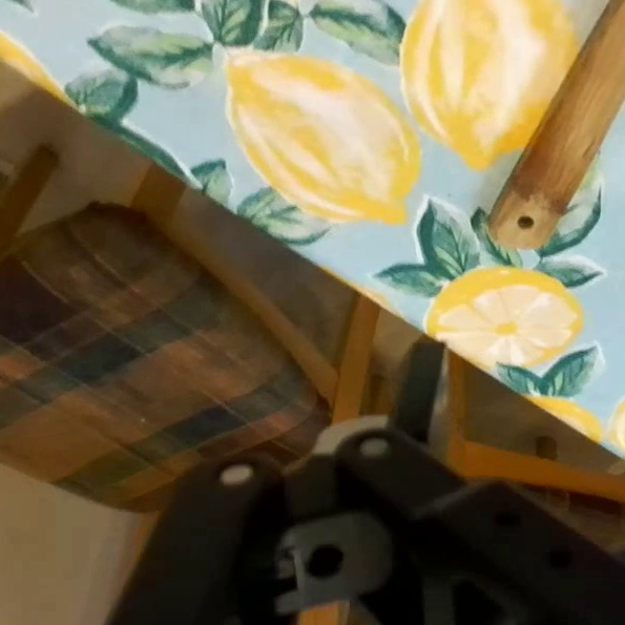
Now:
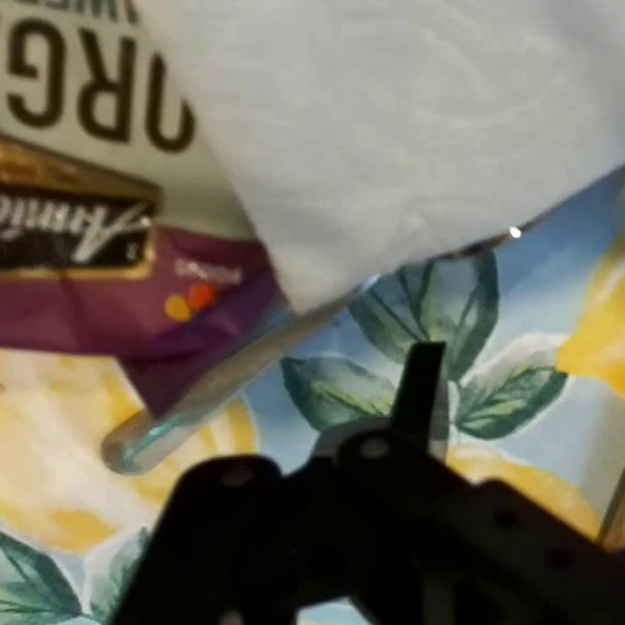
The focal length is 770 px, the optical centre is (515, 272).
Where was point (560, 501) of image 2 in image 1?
[552, 19]
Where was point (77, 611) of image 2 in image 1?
[191, 7]
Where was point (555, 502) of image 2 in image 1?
[548, 18]
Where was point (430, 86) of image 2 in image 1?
out of view
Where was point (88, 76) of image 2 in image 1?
out of view
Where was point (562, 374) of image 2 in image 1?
out of view
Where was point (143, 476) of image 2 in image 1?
out of view
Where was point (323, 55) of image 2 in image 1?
out of view
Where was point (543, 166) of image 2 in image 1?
out of view
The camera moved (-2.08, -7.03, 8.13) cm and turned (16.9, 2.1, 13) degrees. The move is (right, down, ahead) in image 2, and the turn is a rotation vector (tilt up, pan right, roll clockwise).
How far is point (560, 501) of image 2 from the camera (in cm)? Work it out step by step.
In image 1: (552, 19)
Lens distortion: small
With the camera's turn undone = (552, 19) rotated by (-16.9, -2.1, -13) degrees = (493, 254)
Disparity in y = 254 - 501 = -247 px
Pixels from centre = 254 - 272 = -18 px
Depth = (focal length * move down - pixels from centre * move ahead) / disparity = (770 * (-7.03) - (-18) * 8.13) / (-247) = (-5413.1 - (-146.34)) / (-247) = -5266.76 / (-247) = 21.3 cm
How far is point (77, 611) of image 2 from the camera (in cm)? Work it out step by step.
In image 1: (191, 7)
Lens distortion: small
With the camera's turn undone = (191, 7) rotated by (-16.9, -2.1, -13) degrees = (146, 319)
Disparity in y = 319 - 611 = -292 px
Pixels from centre = 319 - 272 = 47 px
Depth = (focal length * move down - pixels from centre * move ahead) / disparity = (770 * (-7.03) - 47 * 8.13) / (-292) = (-5413.1 - 382.11) / (-292) = -5795.21 / (-292) = 19.8 cm
